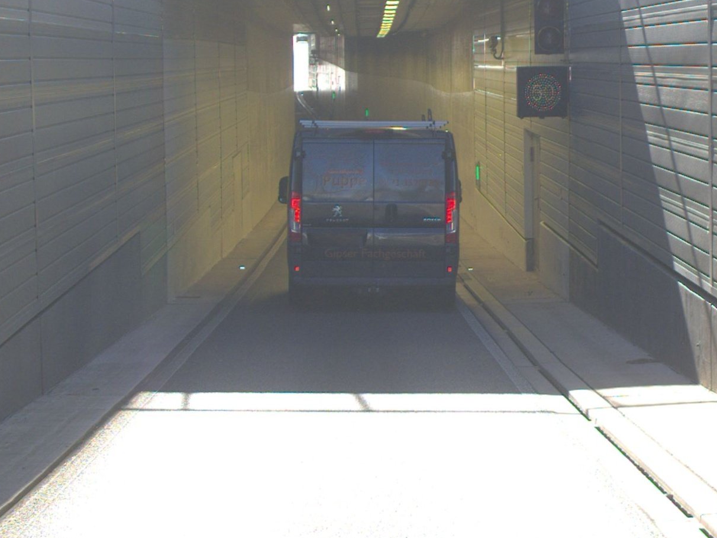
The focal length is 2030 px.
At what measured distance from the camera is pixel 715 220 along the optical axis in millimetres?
15198

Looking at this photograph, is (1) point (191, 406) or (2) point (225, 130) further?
(2) point (225, 130)

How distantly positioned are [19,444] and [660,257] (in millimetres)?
7923

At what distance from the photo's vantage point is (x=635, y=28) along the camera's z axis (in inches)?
783

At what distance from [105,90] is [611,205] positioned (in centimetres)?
669

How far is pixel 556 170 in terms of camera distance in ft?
101

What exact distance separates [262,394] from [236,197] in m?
18.9

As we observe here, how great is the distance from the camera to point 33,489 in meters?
10.0

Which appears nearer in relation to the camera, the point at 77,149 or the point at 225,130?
the point at 77,149

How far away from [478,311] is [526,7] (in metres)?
11.4

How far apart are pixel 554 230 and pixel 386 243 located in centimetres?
825

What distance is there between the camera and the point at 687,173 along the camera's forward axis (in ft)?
54.0

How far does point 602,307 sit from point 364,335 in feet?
12.9

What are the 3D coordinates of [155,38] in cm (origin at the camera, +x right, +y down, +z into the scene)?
(-218, -245, 2167)

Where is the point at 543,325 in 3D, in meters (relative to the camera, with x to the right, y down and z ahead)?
(1.93, 0.59, 21.13)

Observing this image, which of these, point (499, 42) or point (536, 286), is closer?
point (536, 286)

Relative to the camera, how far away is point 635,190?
20.0m

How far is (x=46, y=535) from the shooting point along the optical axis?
353 inches

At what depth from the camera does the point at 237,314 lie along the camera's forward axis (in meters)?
22.7

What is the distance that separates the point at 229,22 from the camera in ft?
107

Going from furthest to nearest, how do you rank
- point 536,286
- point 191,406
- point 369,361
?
point 536,286
point 369,361
point 191,406

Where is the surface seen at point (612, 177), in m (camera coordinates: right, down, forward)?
(2.74, -0.97, 21.79)

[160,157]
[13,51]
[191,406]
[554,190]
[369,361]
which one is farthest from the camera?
[554,190]
